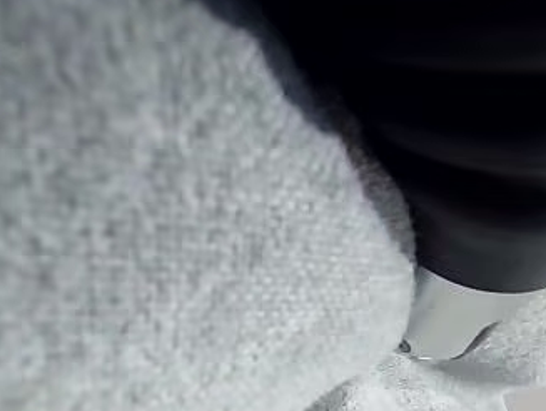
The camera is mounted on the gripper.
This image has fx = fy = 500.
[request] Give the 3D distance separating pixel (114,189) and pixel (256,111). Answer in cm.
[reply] Around 2.1 centimeters.
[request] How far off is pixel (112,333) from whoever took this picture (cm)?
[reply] Around 7.4 centimeters.
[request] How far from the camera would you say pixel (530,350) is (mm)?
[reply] Around 113 millimeters.
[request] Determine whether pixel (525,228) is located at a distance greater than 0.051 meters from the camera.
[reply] Yes.
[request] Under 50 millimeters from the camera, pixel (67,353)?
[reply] No.
